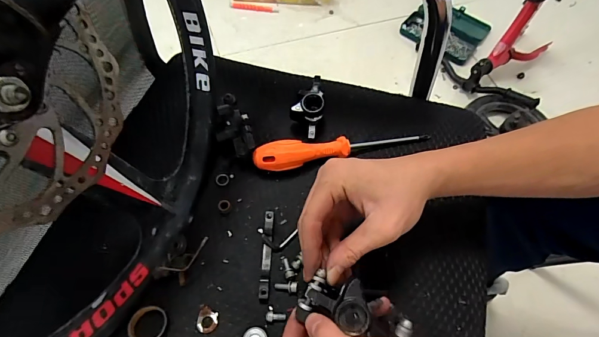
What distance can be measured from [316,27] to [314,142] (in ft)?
3.003

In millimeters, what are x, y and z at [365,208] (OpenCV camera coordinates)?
(52, 31, 262)

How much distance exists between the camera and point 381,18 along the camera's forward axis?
118.7cm

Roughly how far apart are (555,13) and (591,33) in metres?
0.181

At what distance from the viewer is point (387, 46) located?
3.767 feet

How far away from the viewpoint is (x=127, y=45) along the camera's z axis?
0.449 meters

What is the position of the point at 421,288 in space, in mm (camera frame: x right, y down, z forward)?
(118, 116, 321)

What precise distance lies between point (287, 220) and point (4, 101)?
0.813ft

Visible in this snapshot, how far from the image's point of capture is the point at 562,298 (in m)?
0.742

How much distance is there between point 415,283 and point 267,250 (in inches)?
5.87

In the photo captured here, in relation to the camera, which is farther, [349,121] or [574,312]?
[574,312]

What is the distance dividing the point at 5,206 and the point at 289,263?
0.720ft

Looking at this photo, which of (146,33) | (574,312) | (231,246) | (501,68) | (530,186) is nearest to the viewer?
(530,186)

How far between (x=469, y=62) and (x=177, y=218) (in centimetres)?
106.7

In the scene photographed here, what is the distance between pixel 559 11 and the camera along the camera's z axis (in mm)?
1273

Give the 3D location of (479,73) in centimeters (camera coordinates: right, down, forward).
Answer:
(52.7, -27.6, 99.2)

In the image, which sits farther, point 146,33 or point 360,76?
point 360,76

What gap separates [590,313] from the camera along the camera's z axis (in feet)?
2.376

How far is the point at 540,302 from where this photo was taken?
0.741 m

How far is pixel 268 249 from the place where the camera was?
13.41 inches

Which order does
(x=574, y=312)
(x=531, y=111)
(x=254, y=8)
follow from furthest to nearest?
(x=254, y=8) > (x=531, y=111) > (x=574, y=312)

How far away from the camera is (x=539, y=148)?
0.278m
